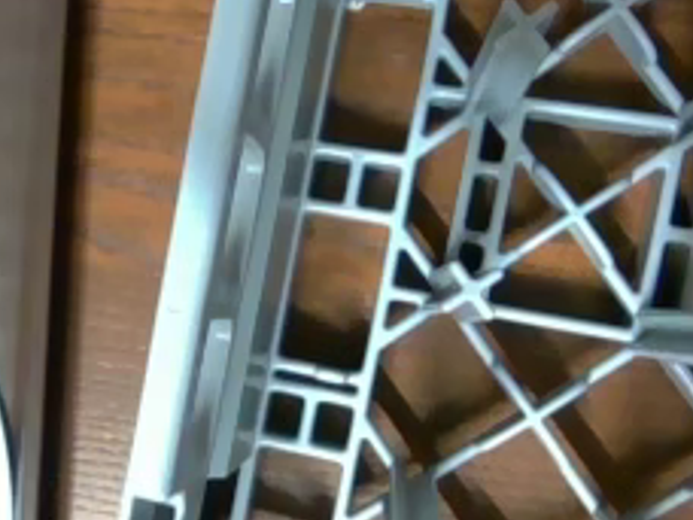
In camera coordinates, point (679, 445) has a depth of 28.6 centimeters.
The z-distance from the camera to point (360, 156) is 27.9 centimeters.
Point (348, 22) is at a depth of 29.3 centimeters.
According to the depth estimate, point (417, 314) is 27.6 centimeters from the camera.
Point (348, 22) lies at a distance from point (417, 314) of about 8.6 centimeters.
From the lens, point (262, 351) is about 26.7 centimeters away.
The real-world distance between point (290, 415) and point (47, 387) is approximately 7.8 centimeters.
